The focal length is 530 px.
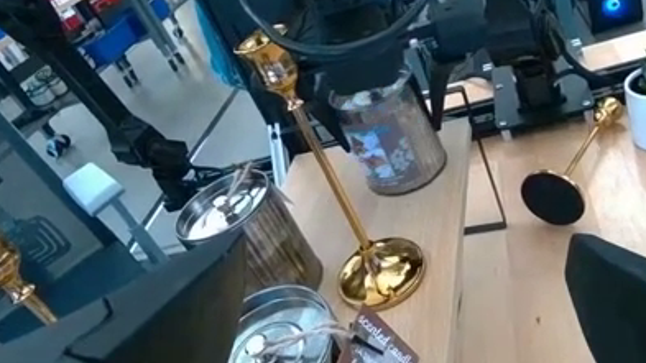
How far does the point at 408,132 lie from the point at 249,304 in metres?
0.211

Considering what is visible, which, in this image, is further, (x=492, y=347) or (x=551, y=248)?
(x=551, y=248)

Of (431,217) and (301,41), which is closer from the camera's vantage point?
(301,41)

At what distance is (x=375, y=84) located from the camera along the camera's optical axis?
392 millimetres

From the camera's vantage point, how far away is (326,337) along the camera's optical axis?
24.1 centimetres

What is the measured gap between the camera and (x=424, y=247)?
0.396 m

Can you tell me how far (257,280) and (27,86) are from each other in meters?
4.209

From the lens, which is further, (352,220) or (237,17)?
(237,17)

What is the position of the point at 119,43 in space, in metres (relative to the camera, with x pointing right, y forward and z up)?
(-1.785, 4.792, 1.219)

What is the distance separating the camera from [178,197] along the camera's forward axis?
0.939m

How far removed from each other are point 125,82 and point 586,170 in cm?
495.8

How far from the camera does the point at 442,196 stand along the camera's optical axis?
1.423ft

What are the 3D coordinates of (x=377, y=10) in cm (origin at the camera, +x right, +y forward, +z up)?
(3.8, 36.7, 11.9)

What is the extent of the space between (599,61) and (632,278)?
2.563 feet

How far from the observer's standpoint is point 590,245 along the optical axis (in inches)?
3.77

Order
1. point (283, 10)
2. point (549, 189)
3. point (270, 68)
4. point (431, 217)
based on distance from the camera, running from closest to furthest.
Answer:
point (270, 68), point (283, 10), point (431, 217), point (549, 189)

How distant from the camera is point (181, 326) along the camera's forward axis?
3.11 inches

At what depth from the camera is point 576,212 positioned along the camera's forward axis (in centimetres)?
52.3

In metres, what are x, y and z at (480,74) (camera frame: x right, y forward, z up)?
(0.263, 0.865, 0.178)

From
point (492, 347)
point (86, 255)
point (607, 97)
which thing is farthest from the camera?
point (86, 255)

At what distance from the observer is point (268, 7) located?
1.137 feet

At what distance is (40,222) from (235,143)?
173.6 cm

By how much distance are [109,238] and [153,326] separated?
1641mm
